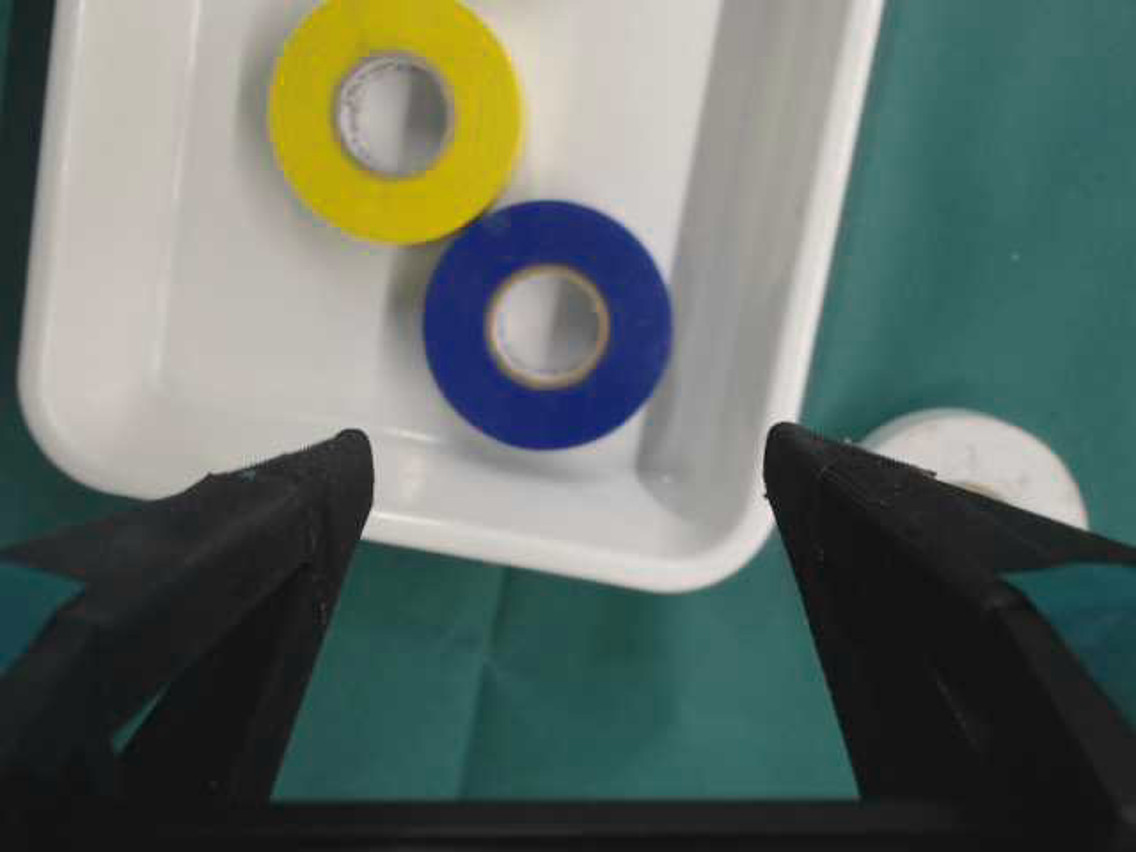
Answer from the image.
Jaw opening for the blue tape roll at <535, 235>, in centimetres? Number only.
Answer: 7
